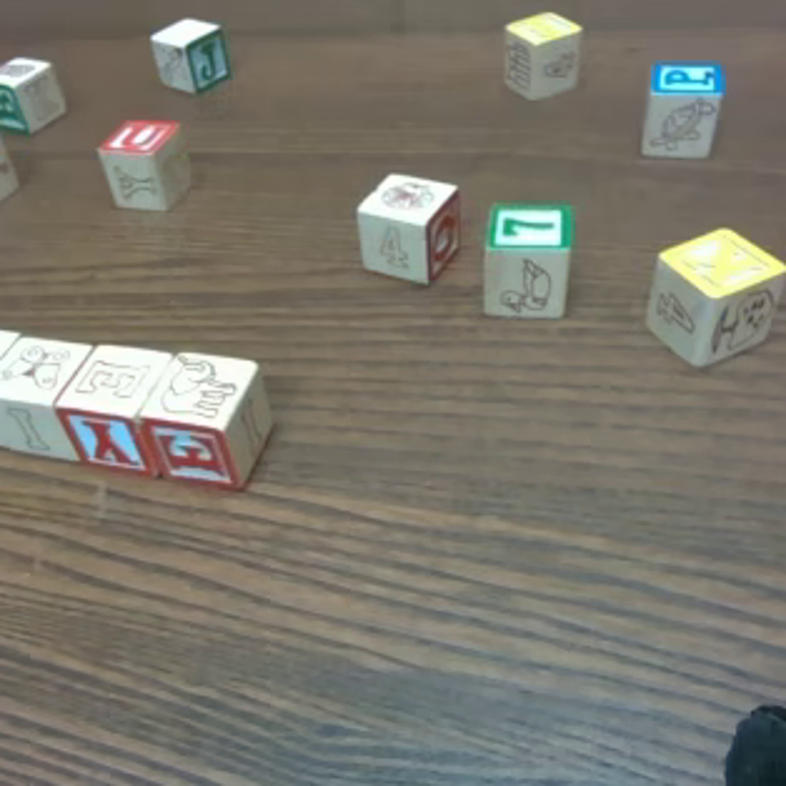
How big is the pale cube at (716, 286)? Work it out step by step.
Physical size: about 4.5 cm
Edge pixels: (690, 360), (736, 233)
Apparent size = sqrt((736 - 690)^2 + (360 - 233)^2) = 135 px
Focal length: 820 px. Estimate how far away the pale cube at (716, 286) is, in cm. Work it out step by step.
Depth = focal length * physical size / apparent size = 820 * 4.5 / 135 = 27.3 cm
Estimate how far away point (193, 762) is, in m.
0.20
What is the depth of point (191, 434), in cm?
24.7
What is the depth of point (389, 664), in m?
0.21
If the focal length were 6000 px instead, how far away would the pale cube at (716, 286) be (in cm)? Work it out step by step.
Depth = focal length * physical size / apparent size = 6000 * 4.5 / 135 = 200.0 cm
